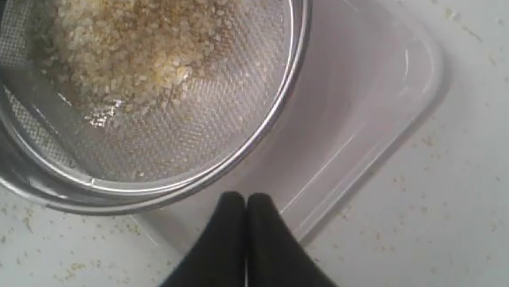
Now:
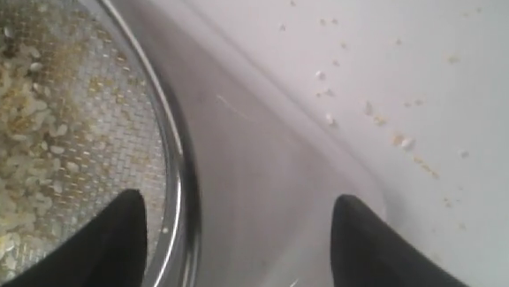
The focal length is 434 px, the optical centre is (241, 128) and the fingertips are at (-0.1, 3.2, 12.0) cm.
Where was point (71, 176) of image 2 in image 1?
[226, 31]
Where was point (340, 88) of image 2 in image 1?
out of view
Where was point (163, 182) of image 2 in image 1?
[279, 42]
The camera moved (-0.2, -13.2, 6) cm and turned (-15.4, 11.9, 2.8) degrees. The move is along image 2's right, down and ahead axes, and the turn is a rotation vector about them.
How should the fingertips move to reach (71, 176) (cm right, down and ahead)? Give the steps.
Match in image 1: (226, 31)
Lens distortion: small
Without the rotation = (226, 31) rotated by (15.4, -11.9, -2.8) degrees = (118, -105)
Parallax in y = -105 - 176 = -281 px
Pixels from centre = -105 - 128 = -233 px
Depth = (focal length · move down - pixels from centre · move ahead) / parallax = (434 · (-13.2) - (-233) · 6) / (-281) = (-5728.8 - (-1398)) / (-281) = -4330.8 / (-281) = 15.4 cm
Right of the camera = (x - centre x) · depth / focal length = (71 - 241) · 15.4 / 434 = -6.0 cm
Down from the camera = (y - centre y) · depth / focal length = (176 - 128) · 15.4 / 434 = 1.7 cm
Offset = (right, down, depth) - fingertips = (-6.0, 1.7, 15.4) - (-0.1, 3.2, 12.0) = (-5.9, -1.5, 3.4) cm
Between the fingers? no
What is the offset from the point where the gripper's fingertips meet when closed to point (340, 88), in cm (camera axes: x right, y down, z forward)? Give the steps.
Match in image 1: out of view, so can't triangulate
Depth by eye ≈ 16.1 cm
Right of the camera = (x - centre x) · depth / focal length = (340 - 241) · 16.1 / 434 = 3.7 cm
Down from the camera = (y - centre y) · depth / focal length = (88 - 128) · 16.1 / 434 = -1.5 cm
Offset = (right, down, depth) - fingertips = (3.7, -1.5, 16.1) - (-0.1, 3.2, 12.0) = (3.8, -4.7, 4.1) cm
Between the fingers? no
